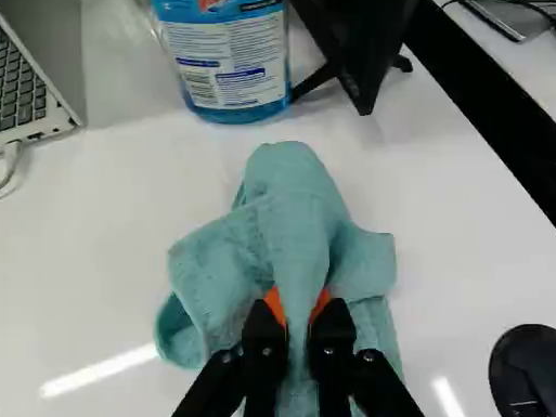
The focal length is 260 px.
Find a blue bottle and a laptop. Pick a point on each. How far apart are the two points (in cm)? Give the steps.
Blue bottle: at (222, 23), depth ≈ 18.8 cm
Laptop: at (13, 86), depth ≈ 27.6 cm
Offset across the image ≈ 26.4 cm
Depth offset = 27.6 − 18.8 = 8.8 cm
Distance = √(offset across the image² + depth offset²) = √(26.4² + 8.8²) = 27.8 cm
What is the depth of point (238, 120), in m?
0.270
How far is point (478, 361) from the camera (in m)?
0.195
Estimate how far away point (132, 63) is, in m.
0.311
